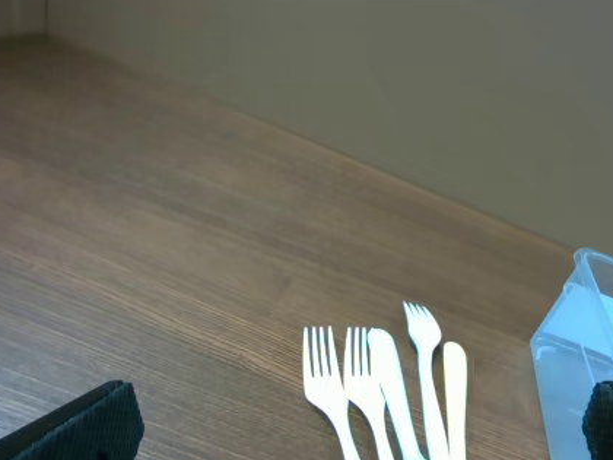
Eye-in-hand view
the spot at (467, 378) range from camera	13.7 in.
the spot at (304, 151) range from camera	23.6 in.
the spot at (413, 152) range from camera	23.4 in.
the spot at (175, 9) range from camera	23.9 in.
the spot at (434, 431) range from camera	11.8 in.
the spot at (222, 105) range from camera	25.3 in.
